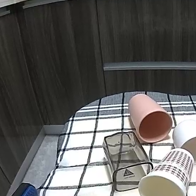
Could you tell me the width of the smoky square cup at (x=125, y=160)? I need it in inches.
2.7

Give me the longest visible dimension of the smoky square cup at (x=125, y=160). I need it in inches.
4.2

When you look at this photo, can you tell me which of the two, the patterned paper cup at (x=167, y=180) or the white cup at (x=192, y=139), is positioned farther away from the camera that took it?
white cup

